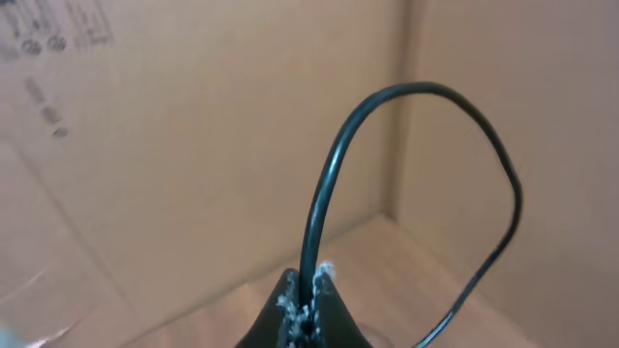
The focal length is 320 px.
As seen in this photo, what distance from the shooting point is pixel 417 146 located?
2.113ft

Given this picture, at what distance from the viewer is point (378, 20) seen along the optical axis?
0.533 metres

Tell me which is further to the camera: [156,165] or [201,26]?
[156,165]

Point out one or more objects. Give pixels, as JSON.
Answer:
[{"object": "held cable", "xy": [320, 196]}]

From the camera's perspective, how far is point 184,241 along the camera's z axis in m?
0.562

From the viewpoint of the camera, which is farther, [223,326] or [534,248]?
[223,326]

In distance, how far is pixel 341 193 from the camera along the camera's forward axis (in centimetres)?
71.9

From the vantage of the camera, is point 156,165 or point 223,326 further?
point 223,326

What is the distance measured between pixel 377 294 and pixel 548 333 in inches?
11.40

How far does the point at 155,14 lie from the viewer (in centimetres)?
37.5

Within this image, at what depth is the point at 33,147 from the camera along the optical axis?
1.241ft

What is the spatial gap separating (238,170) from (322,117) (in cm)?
18.0

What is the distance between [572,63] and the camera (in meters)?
0.365

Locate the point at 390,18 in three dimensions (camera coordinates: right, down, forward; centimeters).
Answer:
(13.8, -27.2, 54.1)

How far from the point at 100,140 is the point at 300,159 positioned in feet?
1.056

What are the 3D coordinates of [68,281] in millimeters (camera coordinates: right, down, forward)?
(-380, 167, 487)

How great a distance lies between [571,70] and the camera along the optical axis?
36.8 centimetres

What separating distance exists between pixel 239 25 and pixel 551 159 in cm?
46.2
